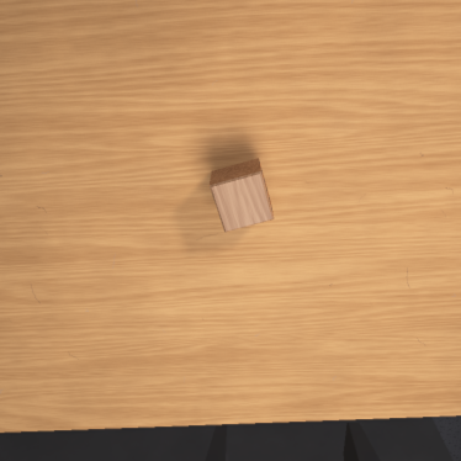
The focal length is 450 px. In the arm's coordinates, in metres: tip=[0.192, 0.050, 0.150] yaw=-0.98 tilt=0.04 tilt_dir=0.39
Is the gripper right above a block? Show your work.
Block: pixel (240, 195)
Where the gripper would land: (257, 201)
Offset right in the image ≈ -0.012 m
Offset up in the image ≈ 0.004 m
Image right, in the arm's axes = (cos(yaw), sin(yaw)) = (cos(-0.98), sin(-0.98)) = (0.557, -0.830)
Image up, in the arm's axes = (-sin(yaw), cos(yaw)) = (0.830, 0.557)
Move = offset right × image right + offset up × image up = -0.012 × (0.557, -0.830) + 0.004 × (0.830, 0.557) = (-0.003, 0.012) m
Target = tip + move = (0.192, 0.050) + (-0.003, 0.012) = (0.189, 0.062) m
Distance to move = √((-0.003)² + 0.012²) = 0.012 m
Lined up (within 0.02 m)? 0.012 < 0.02, so yes
